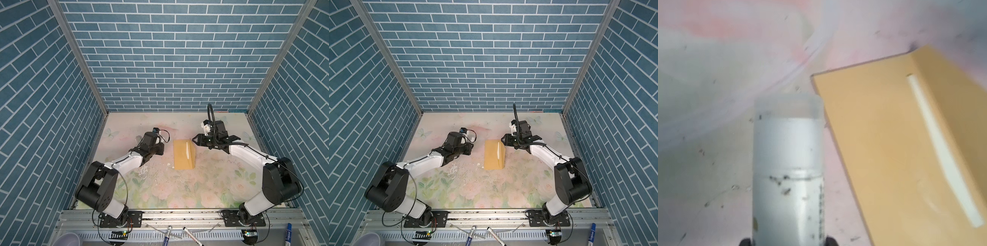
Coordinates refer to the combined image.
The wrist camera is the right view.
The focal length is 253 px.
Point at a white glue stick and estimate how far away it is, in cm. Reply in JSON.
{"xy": [789, 165], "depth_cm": 7.9}
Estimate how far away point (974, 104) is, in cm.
21.8
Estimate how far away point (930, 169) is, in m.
0.219
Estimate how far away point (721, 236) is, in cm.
17.0
